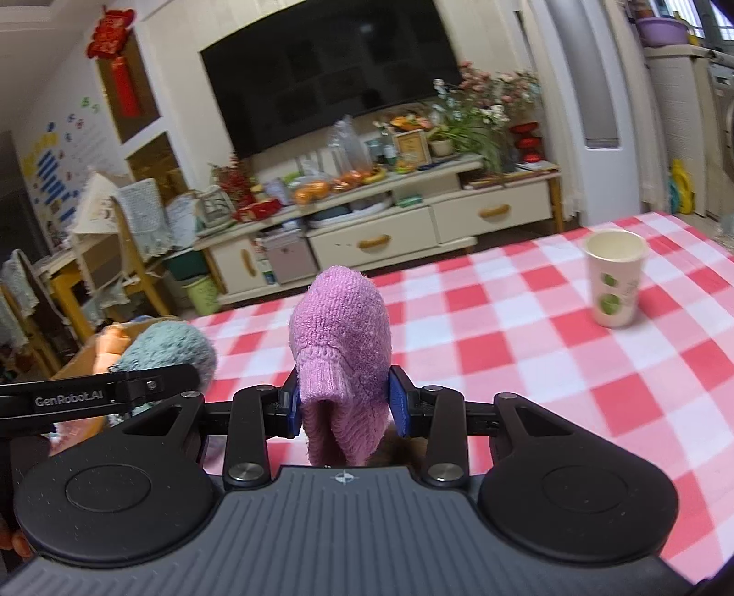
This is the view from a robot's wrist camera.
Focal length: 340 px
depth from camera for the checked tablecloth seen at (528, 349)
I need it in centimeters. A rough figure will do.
Looks like 29 cm.
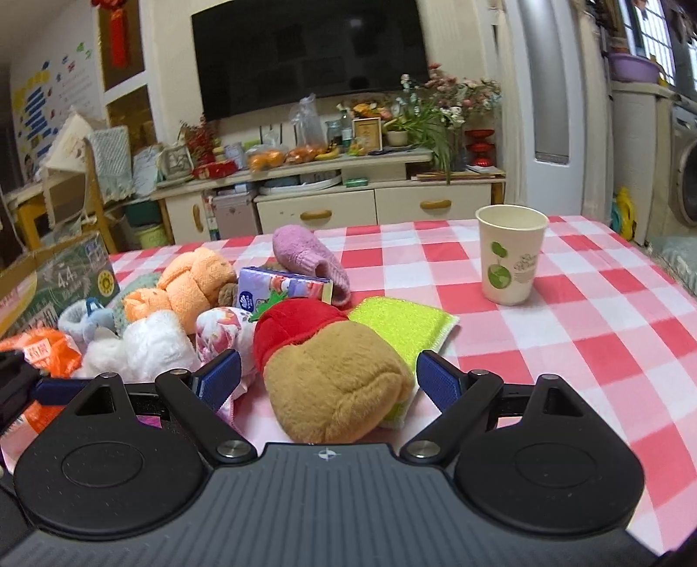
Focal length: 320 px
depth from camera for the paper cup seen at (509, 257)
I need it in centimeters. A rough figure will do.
Looks like 25 cm.
